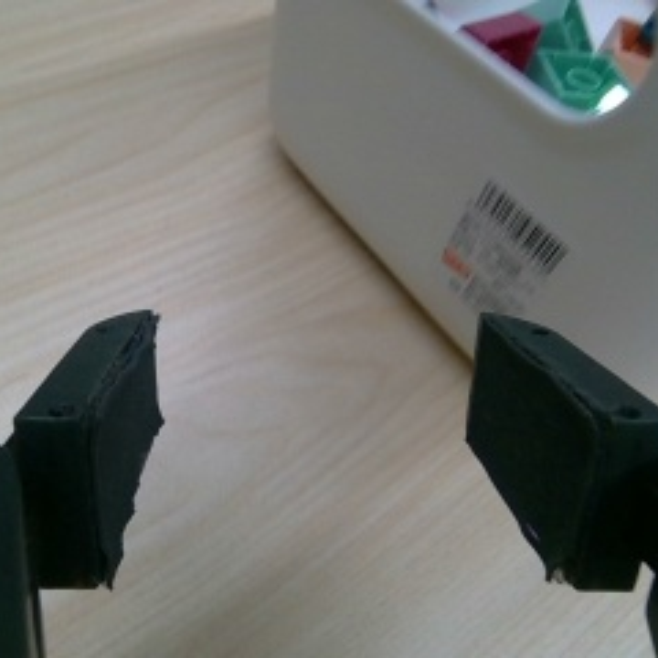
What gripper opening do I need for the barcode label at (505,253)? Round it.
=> 1in
